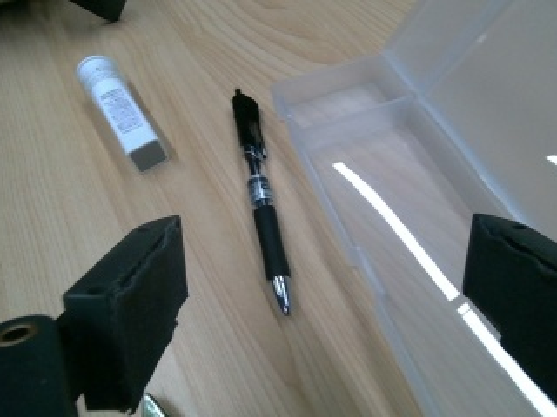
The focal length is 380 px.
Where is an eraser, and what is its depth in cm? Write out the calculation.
Location: (120, 113)
Opposite edges: (106, 120), (137, 101)
Span in the image = √((137 − 106)² + (120 − 101)²) = 36 px
Real span ≈ 2.1 cm
Depth = focal length × real span ÷ span in the image = 380 × 2.1 ÷ 36 = 22.2 cm
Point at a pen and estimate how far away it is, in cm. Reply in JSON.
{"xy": [260, 195], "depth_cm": 19.1}
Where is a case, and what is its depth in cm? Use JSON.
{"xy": [483, 146], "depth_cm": 19.6}
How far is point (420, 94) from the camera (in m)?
0.22
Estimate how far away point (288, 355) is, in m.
0.16
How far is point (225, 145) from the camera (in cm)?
22.5
